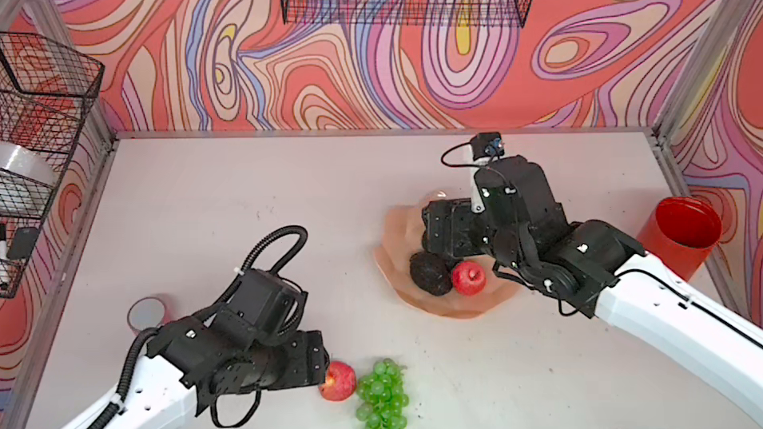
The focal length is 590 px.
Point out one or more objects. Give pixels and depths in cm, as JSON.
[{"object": "green grape bunch", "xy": [381, 391], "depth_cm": 82.2}, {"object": "silver tape roll", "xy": [2, 177], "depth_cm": 71.2}]
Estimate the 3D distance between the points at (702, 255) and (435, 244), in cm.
49.9
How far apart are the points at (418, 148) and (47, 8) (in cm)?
72.9
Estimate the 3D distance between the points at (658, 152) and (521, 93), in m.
0.325
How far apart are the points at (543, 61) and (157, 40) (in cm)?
74.8
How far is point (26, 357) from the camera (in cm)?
96.9
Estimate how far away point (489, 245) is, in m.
0.658
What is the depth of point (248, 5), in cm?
105.6
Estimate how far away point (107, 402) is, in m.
0.495
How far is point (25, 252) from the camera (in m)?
0.742
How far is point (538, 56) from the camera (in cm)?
115.8
